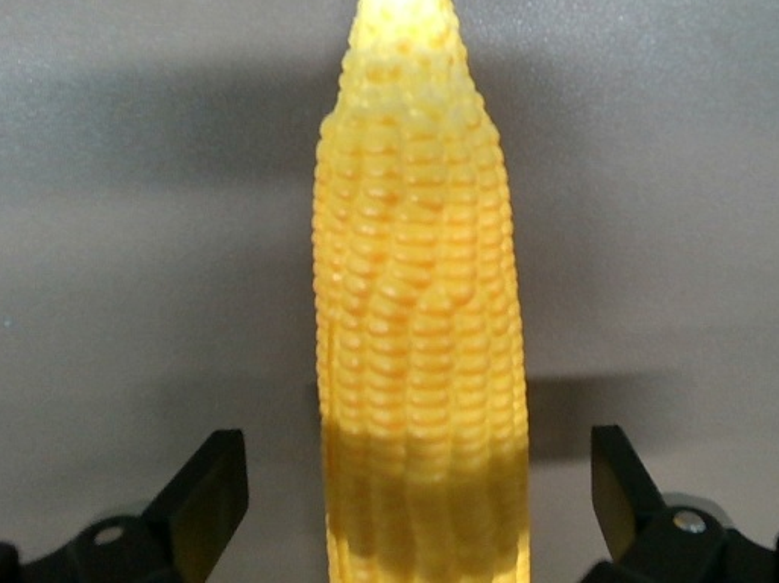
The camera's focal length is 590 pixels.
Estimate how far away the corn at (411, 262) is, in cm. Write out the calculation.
Actual size ≈ 4.2 cm
Edge pixels: (314, 268), (513, 256)
Size in the image = √((513 - 314)² + (268 - 256)²) = 199 px
Distance from the camera = focal length · actual size / size in the image = 590 · 4.2 / 199 = 12.5 cm
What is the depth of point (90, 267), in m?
0.151
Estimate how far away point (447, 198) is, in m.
0.112
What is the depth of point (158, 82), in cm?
13.9
